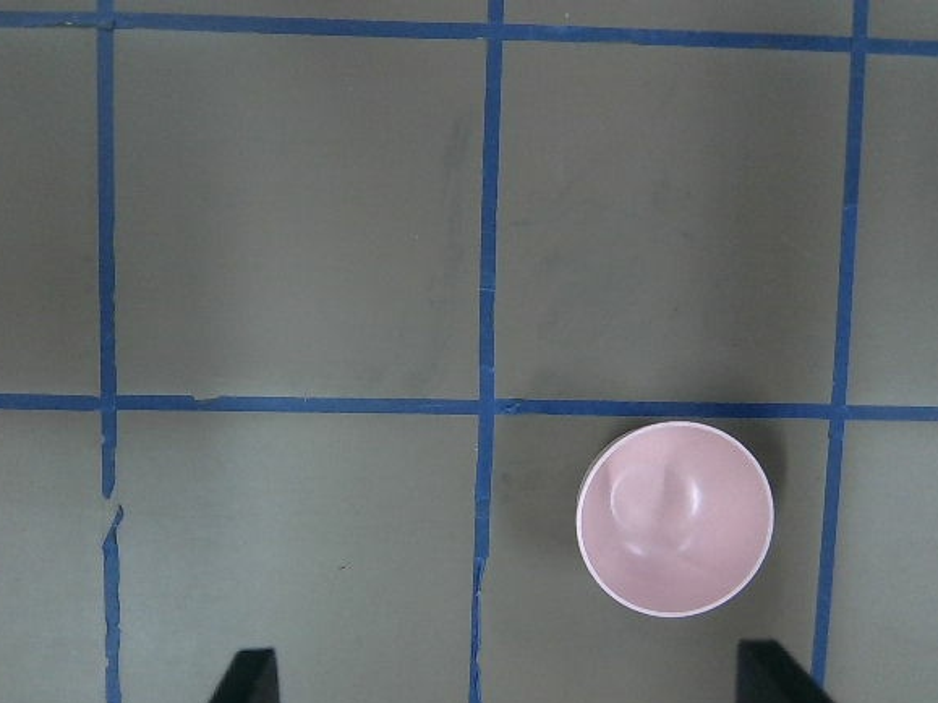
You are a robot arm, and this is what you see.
(1) Grasp planning: width of the bowl?
Solution: 11.8 centimetres
(2) Let me know the depth of the bowl.
Solution: 50.0 centimetres
